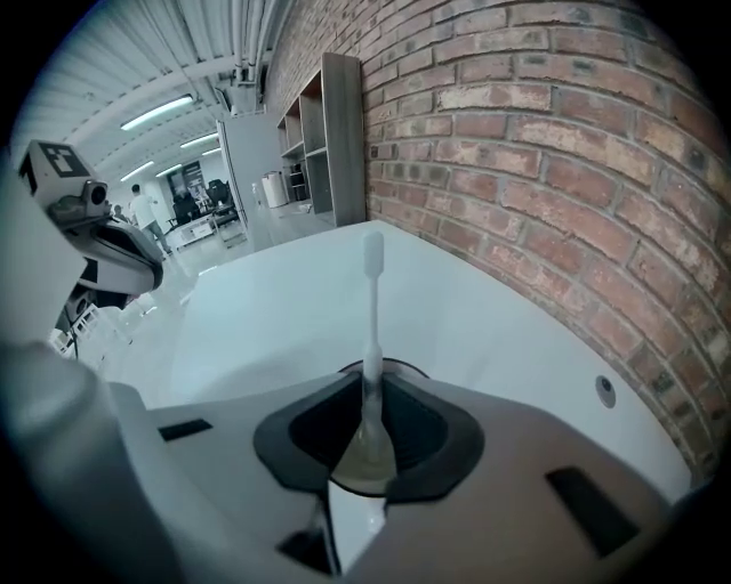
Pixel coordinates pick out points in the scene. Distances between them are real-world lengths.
distance from the spot at (337, 381) to the spot at (411, 286) is roughly 24.4 centimetres
Depth-wise, of the spot at (234, 318) and the spot at (337, 381), the nearer is the spot at (337, 381).
Measured from the camera, the spot at (411, 286) is 30.8 centimetres away.
Out of the spot at (307, 237) and the spot at (313, 307), closest to the camera is the spot at (313, 307).
Along the camera's viewing axis, the spot at (263, 332) is 23.8 centimetres out.
Relative to the camera, the spot at (473, 173) sits at a depth of 26.9 centimetres.
